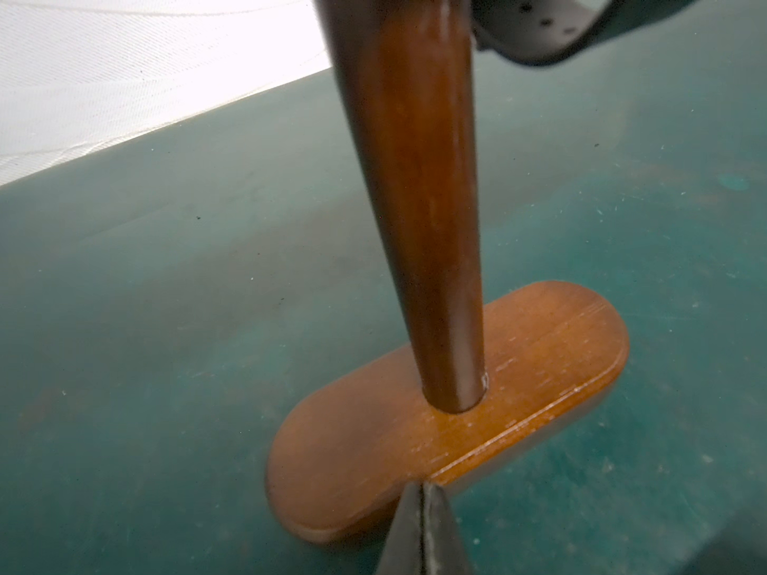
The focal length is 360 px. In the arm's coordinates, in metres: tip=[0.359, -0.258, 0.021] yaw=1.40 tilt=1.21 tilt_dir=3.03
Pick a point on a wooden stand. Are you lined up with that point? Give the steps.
Wooden stand: at (362, 466)
Going straight down, the gripper lands at: (430, 519)
Error right in the picture ≈ -0.018 m
Error up in the picture ≈ 0.009 m
Picture right, in the arm's axes = (cos(yaw), sin(yaw)) = (cos(1.40), sin(1.40)) = (0.170, 0.985)
Picture up, in the arm's axes = (-sin(yaw), cos(yaw)) = (-0.985, 0.170)
Move = error right × picture right + error up × picture up = -0.018 × (0.170, 0.985) + 0.009 × (-0.985, 0.170) = (-0.012, -0.016) m
Target = tip + move = (0.359, -0.258) + (-0.012, -0.016) = (0.347, -0.274) m
Distance to move = √((-0.012)² + (-0.016)²) = 0.02000 m
Lined up (within 0.02 m)? 0.02000 ≥ 0.02, so no
